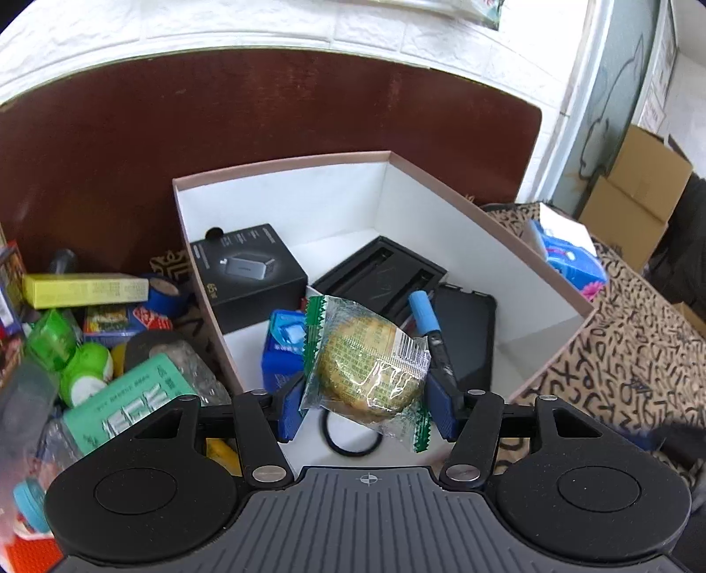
Camera distance of the blue tissue pack at column 569, row 256?
Answer: 40.8 cm
From the viewpoint of this shot, is the blue marker at column 426, row 322 under 40 cm away?
Answer: yep
Give me the depth of the black tray at column 380, row 276.
Answer: 34.6 cm
If I'm looking through this camera, how far away is the patterned cloth at column 636, row 353?
Answer: 38.1 cm
dist the patterned cloth at column 636, row 353 to the point at column 452, row 266?
Answer: 34.6 cm
Could you tell me how far apart the point at column 532, row 107 and the blue tissue pack at column 569, row 256 really are?
Answer: 32.7 cm
